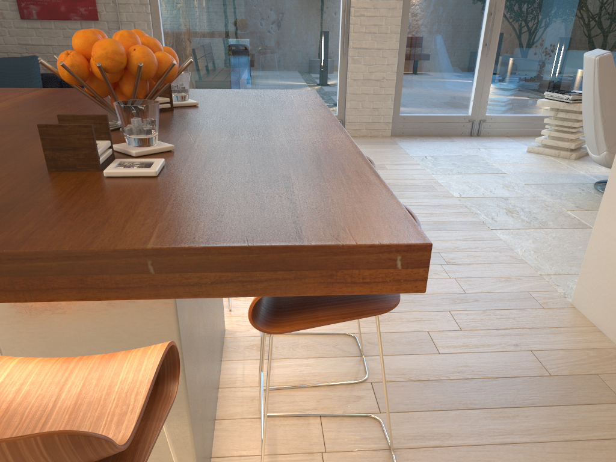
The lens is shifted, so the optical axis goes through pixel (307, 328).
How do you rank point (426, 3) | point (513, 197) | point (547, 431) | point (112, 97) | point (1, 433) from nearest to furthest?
1. point (1, 433)
2. point (112, 97)
3. point (547, 431)
4. point (513, 197)
5. point (426, 3)

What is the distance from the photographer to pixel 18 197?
826mm

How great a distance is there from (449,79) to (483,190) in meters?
2.39

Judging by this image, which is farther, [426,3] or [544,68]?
[544,68]

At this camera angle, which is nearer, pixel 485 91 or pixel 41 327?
pixel 41 327

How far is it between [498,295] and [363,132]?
3995 millimetres

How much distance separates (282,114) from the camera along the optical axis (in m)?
1.57

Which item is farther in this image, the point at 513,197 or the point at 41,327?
the point at 513,197

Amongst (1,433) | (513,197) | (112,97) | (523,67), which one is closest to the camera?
(1,433)

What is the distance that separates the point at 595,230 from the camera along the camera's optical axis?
232 cm

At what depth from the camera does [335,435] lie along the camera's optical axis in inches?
67.2

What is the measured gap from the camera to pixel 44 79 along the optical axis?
5076 millimetres

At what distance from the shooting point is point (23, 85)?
4.93m

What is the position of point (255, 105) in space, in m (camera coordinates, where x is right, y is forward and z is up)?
(-0.17, 1.72, 0.73)

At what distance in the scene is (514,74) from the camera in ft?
19.3

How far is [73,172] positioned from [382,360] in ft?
2.91

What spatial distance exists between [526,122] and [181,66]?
229 inches

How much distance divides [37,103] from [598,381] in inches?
86.4

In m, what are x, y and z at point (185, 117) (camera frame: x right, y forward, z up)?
(-0.35, 1.51, 0.61)

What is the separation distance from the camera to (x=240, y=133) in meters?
1.30

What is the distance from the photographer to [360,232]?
2.34ft

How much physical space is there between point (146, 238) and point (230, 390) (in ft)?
4.16

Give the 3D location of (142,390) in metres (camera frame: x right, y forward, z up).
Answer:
(-0.25, 0.80, -0.09)
